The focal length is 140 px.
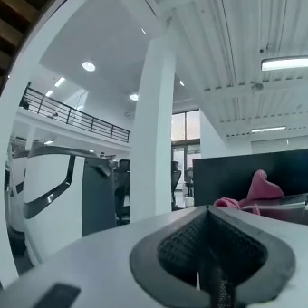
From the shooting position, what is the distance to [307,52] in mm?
828

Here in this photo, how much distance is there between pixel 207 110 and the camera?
2907 mm

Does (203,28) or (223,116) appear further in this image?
(223,116)

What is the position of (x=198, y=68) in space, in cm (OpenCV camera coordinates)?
(67.1, -146.1, 197.1)

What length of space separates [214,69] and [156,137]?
73.03 inches

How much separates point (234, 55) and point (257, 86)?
631 mm

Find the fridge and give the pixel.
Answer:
(293, 170)

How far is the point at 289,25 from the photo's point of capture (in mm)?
663

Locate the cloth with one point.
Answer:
[254, 191]

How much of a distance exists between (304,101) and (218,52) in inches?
116.29

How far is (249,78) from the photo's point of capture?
73.68 inches

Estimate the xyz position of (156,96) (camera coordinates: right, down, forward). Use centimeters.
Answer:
(0.0, -47.3, 110.2)

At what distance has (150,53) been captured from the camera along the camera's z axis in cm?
127.8

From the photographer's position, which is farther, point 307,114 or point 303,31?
point 307,114

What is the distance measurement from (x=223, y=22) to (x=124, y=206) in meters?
2.839

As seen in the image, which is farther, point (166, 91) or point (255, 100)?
point (255, 100)

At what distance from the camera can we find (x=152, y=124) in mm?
1072

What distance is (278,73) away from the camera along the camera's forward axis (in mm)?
1486

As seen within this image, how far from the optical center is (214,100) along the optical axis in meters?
2.572
